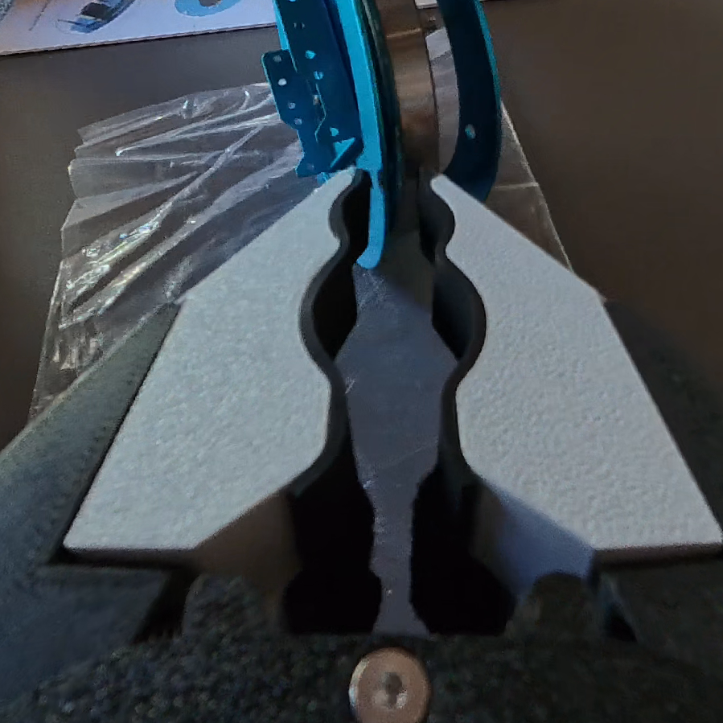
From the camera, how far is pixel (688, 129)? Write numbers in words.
Two hundred thirteen millimetres

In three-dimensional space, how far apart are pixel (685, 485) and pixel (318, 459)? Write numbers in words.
Forty millimetres

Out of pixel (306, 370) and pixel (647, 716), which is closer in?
Pixel (647, 716)

